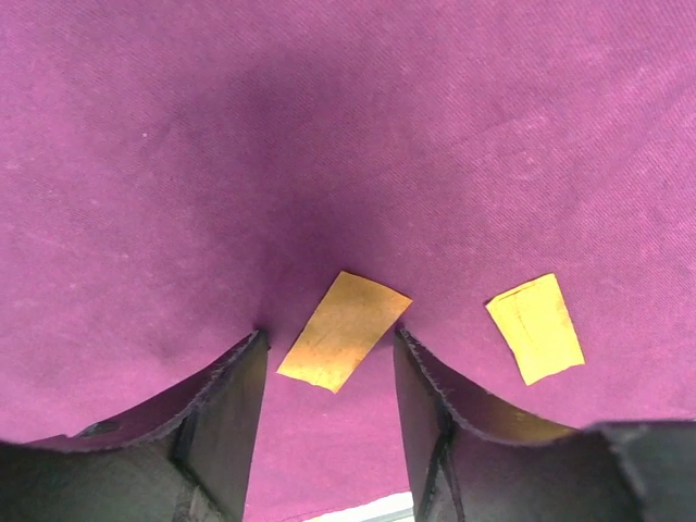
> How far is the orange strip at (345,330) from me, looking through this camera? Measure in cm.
14.7 centimeters
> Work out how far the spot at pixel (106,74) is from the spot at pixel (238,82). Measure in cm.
2.7 centimeters
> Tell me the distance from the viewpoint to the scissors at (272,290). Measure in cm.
Not in view
